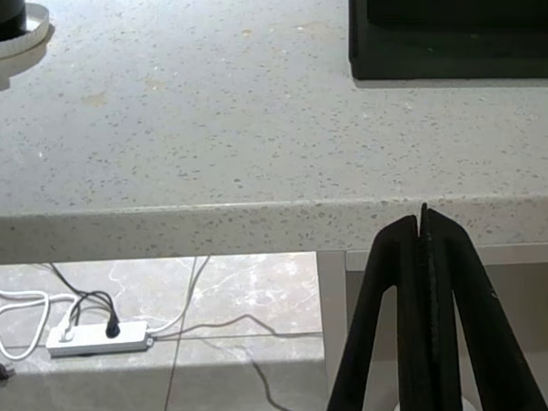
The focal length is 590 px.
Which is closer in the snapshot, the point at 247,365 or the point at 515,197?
the point at 515,197

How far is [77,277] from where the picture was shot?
1.495 metres

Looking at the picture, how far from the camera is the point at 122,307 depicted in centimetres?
140.3

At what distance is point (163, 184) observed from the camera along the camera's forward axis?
369 mm

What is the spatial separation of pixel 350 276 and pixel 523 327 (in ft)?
1.417

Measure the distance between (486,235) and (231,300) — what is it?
1072 mm

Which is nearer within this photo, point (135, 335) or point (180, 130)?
point (180, 130)

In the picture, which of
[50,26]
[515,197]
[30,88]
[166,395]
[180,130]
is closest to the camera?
[515,197]

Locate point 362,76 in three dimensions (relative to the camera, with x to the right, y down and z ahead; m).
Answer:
(0.069, -0.097, 0.450)

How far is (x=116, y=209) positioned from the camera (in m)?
0.354

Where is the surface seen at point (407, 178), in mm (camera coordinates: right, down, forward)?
(82, -16, 349)

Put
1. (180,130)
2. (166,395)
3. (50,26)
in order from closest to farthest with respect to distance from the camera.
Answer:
(180,130), (50,26), (166,395)

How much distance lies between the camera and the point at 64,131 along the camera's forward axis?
0.432 metres

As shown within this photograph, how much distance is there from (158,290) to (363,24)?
1031 mm

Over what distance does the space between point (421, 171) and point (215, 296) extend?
42.73 inches

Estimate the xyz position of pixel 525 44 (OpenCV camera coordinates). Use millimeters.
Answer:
(211, -136, 473)

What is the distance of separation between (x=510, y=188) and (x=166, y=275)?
120.9 cm

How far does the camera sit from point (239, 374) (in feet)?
4.002

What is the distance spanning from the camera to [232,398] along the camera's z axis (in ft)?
3.863

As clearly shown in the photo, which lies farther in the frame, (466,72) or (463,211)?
(466,72)

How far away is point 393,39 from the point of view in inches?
19.71

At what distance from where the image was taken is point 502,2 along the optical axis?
0.486m

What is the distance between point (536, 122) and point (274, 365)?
94.8 centimetres
